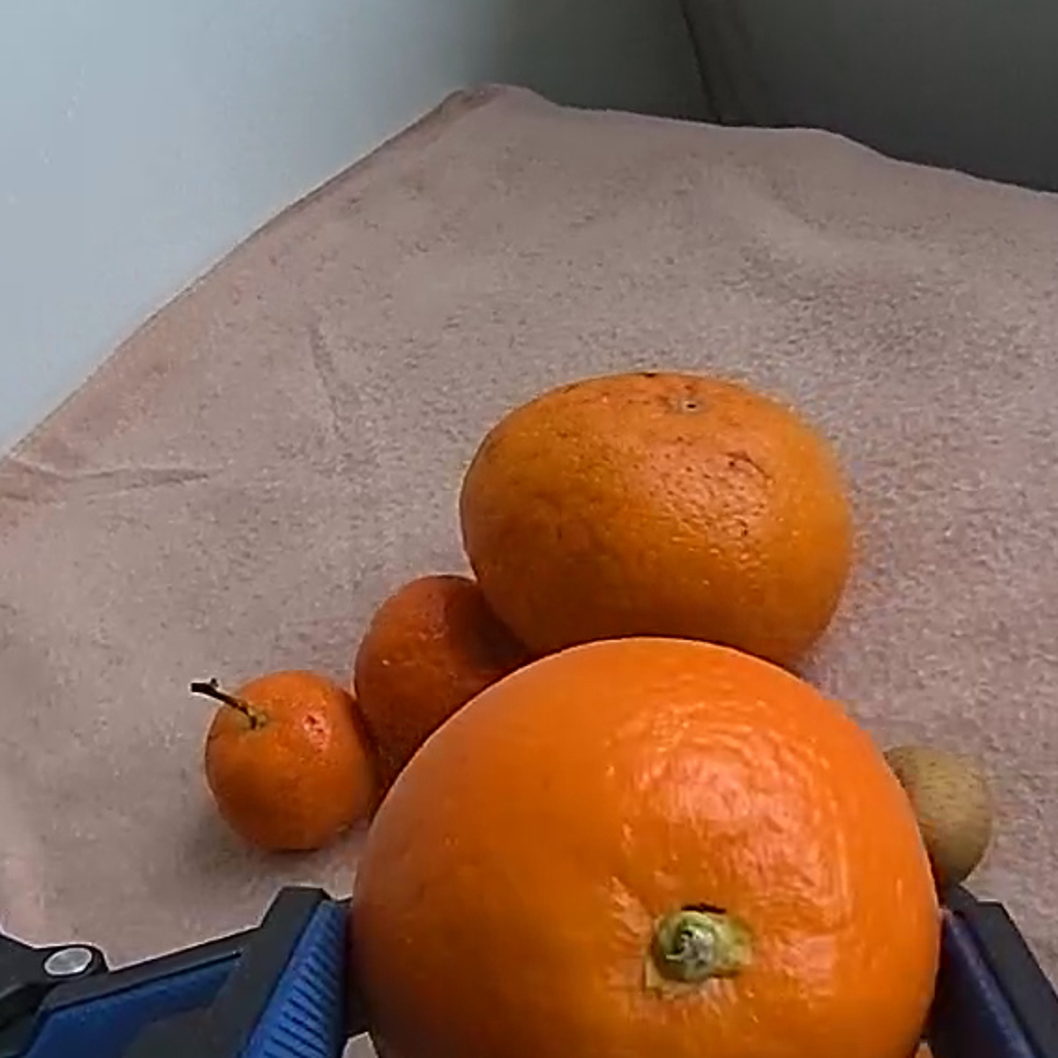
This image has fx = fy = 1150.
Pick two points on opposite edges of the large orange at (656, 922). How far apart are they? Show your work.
Physical size ≈ 5.6 cm
Edges: (351, 919), (937, 926)
Apparent size = √((937 - 351)² + (926 - 919)²) = 586 px
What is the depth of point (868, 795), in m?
0.105
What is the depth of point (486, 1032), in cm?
9.5
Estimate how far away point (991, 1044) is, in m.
0.095
